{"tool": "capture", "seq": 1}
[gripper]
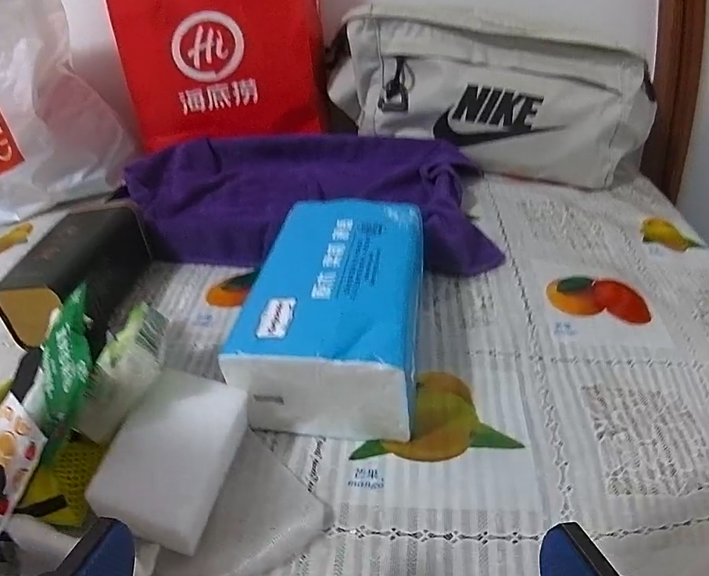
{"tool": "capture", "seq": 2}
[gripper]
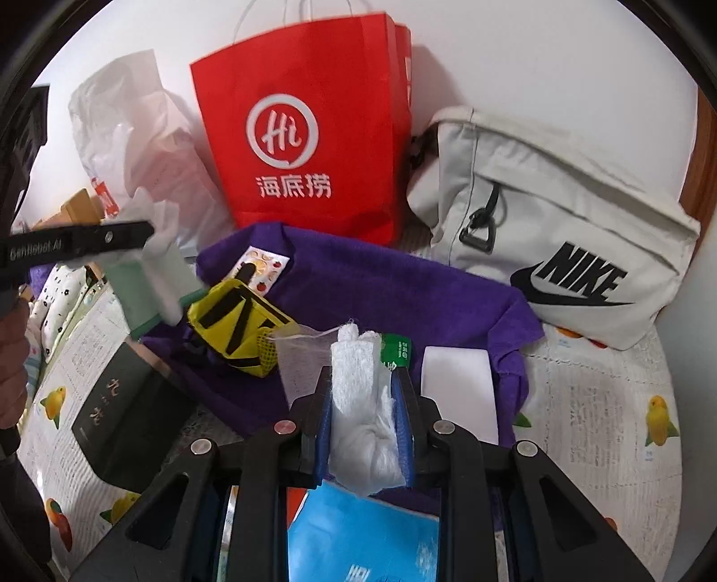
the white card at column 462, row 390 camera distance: 16.9cm
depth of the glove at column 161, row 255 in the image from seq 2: 15.3cm
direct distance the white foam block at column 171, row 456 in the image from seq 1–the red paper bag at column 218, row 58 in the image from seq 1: 46.5cm
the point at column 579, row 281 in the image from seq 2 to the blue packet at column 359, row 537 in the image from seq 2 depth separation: 9.5cm
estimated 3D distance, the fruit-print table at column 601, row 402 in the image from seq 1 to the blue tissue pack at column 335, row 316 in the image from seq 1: 15.9cm
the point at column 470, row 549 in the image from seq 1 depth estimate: 18.1cm
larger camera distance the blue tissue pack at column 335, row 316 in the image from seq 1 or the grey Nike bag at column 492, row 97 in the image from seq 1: the grey Nike bag
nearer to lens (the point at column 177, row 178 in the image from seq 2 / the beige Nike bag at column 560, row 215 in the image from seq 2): the beige Nike bag at column 560, row 215 in the image from seq 2
